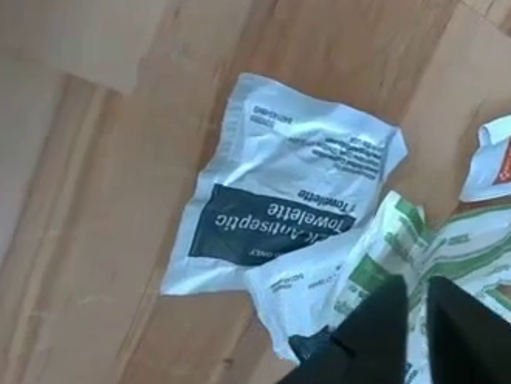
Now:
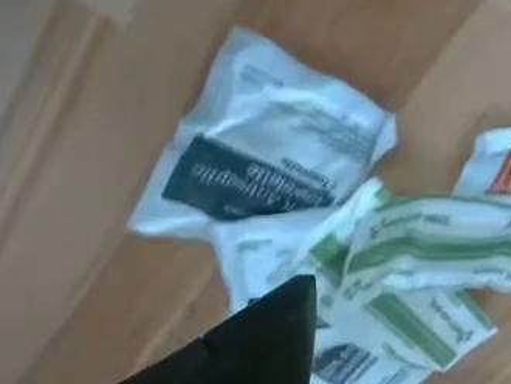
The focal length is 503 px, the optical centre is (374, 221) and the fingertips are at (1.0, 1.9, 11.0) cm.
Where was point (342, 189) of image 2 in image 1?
[362, 210]
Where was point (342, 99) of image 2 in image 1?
[348, 122]
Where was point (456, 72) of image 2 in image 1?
[447, 74]
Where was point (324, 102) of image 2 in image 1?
[332, 129]
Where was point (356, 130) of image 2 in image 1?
[366, 149]
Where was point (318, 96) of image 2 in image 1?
[325, 124]
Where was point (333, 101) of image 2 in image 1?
[340, 126]
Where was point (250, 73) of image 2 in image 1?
[259, 115]
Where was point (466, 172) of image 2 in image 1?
[474, 167]
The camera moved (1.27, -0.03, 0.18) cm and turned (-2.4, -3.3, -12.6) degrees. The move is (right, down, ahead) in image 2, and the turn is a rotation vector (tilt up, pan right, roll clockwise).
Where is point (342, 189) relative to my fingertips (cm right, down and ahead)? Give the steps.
In image 1: (362, 210)
Lens distortion: small
Without the rotation = (362, 210) rotated by (2.4, 3.3, 12.6) degrees = (396, 190)
Shift in x = 396 - 342 = 54 px
Pixels from centre = 396 - 374 = 22 px
Depth = (focal length * move right - pixels from centre * move ahead) / shift = (503 * 1.27 - 22 * 0.18) / 54 = (638.81 - 3.96) / 54 = 634.85 / 54 = 11.8 cm
Right of the camera = (x - centre x) * depth / focal length = (342 - 374) * 11.8 / 503 = -0.8 cm
Down from the camera = (y - centre y) * depth / focal length = (189 - 221) * 11.8 / 503 = -0.8 cm
Offset = (right, down, depth) - fingertips = (-0.8, -0.8, 11.8) - (1.0, 1.9, 11.0) = (-1.8, -2.7, 0.8) cm
Between the fingers? no
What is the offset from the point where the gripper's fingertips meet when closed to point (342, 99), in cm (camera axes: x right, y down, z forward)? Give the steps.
In image 1: (348, 122)
Lens distortion: small
Without the rotation = (348, 122) rotated by (2.4, 3.3, 12.6) degrees = (401, 100)
Shift in x = 401 - 342 = 59 px
Pixels from centre = 401 - 374 = 27 px
Depth = (focal length * move right - pixels from centre * move ahead) / shift = (503 * 1.27 - 27 * 0.18) / 59 = (638.81 - 4.86) / 59 = 633.95 / 59 = 10.7 cm
Right of the camera = (x - centre x) * depth / focal length = (342 - 374) * 10.7 / 503 = -0.7 cm
Down from the camera = (y - centre y) * depth / focal length = (99 - 221) * 10.7 / 503 = -2.6 cm
Offset = (right, down, depth) - fingertips = (-0.7, -2.6, 10.7) - (1.0, 1.9, 11.0) = (-1.7, -4.5, -0.3) cm
Between the fingers? no
